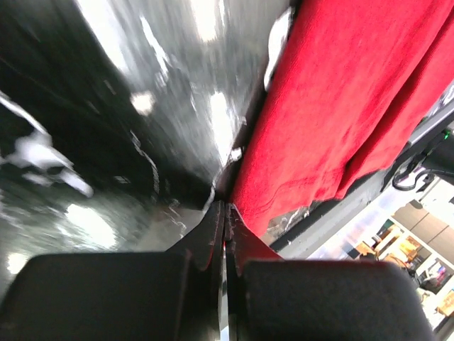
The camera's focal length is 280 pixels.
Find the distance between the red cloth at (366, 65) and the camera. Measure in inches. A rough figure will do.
6
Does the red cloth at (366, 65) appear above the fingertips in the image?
Yes
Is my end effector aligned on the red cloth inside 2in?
No
